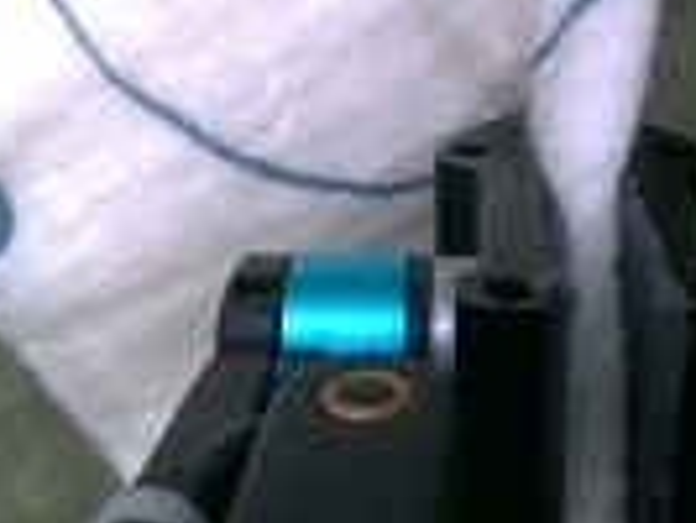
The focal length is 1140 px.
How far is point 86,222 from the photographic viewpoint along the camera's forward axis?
0.114 m

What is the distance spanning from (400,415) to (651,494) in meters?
0.025

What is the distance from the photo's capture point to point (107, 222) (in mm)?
114

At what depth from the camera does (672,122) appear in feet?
0.321

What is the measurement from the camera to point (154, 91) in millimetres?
110

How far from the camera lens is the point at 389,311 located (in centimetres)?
8.2

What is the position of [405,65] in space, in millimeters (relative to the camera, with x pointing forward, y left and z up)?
(102, -5, 18)

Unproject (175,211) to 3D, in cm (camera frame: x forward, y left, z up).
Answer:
(11.2, 1.6, 0.5)

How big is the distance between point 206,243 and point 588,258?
0.038m

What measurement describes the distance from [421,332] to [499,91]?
3.0 centimetres

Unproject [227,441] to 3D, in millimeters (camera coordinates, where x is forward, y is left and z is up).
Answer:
(76, 8, -12)

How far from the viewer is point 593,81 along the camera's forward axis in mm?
93

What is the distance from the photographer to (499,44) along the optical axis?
0.100 metres

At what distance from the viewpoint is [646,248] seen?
84 mm

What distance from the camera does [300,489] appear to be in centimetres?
6.5

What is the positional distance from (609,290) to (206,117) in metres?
0.042
